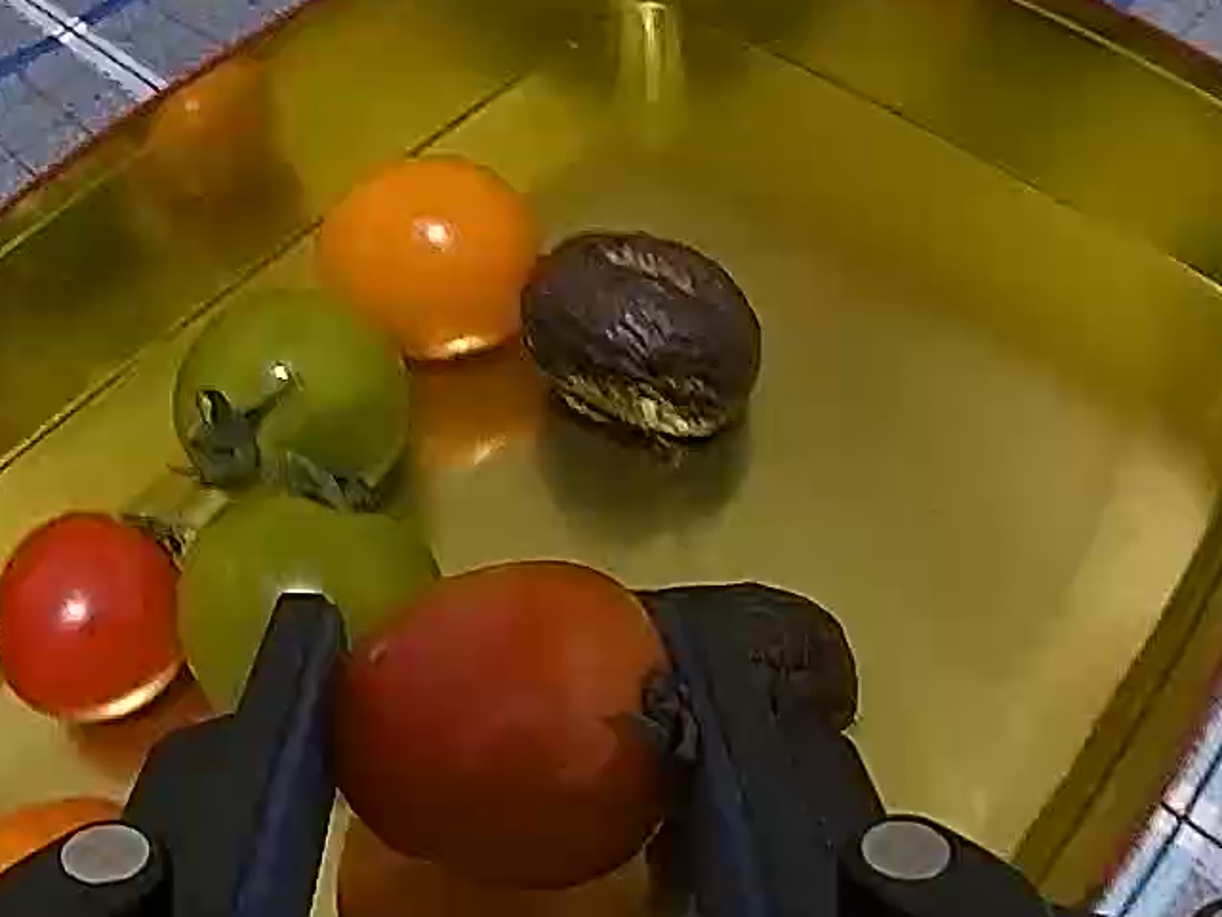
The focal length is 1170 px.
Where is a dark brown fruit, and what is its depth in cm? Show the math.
Location: (637, 328)
Edge pixels: (522, 298), (757, 368)
Size in the image = sqrt((757 - 522)^2 + (368 - 298)^2) = 245 px
True size: about 3.9 cm
Depth = focal length * true size / size in the image = 1170 * 3.9 / 245 = 18.6 cm
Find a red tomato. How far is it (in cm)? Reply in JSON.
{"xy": [86, 595], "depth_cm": 15.4}
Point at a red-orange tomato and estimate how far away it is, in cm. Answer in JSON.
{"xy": [500, 750], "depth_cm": 9.8}
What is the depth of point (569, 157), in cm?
24.0
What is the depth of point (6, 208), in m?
0.176
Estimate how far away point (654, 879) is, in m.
0.128
